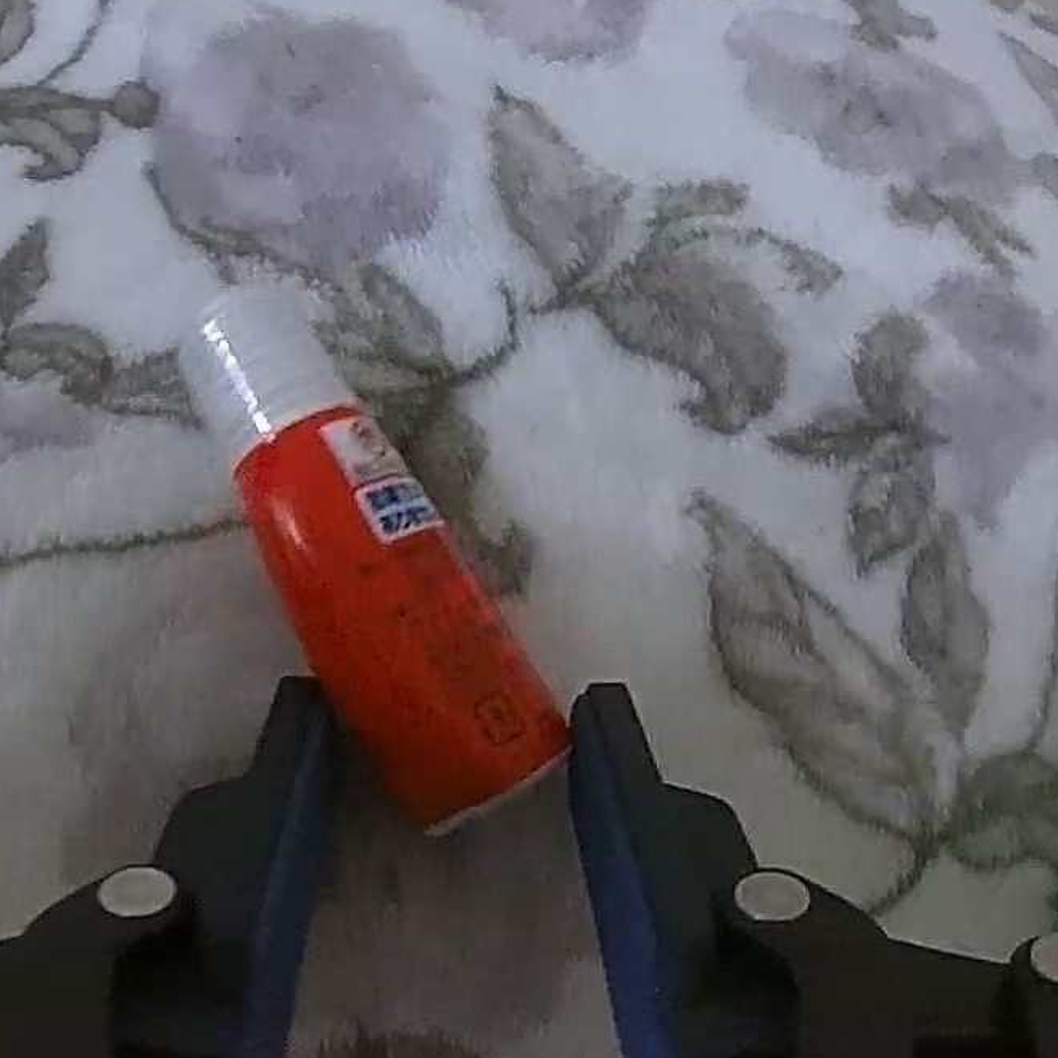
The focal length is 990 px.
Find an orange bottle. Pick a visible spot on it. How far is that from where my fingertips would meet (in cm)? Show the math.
Where the fingertips would meet: pixel (449, 720), depth ≈ 12.9 cm
Orange bottle: pixel (419, 661), depth ≈ 11.4 cm
Forward = object depth - fingertip depth = 11.4 - 12.9 = -1.5 cm
Right of the fingertips ≈ -0.4 cm
Down from the fingertips ≈ -1.2 cm
Distance = sqrt(forward^2 + right^2 + down^2) = sqrt((-1.5)^2 + (-0.4)^2 + (-1.2)^2) = 2.0 cm
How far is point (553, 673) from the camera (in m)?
0.134
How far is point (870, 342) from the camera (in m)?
0.161
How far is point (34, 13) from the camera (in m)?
0.182
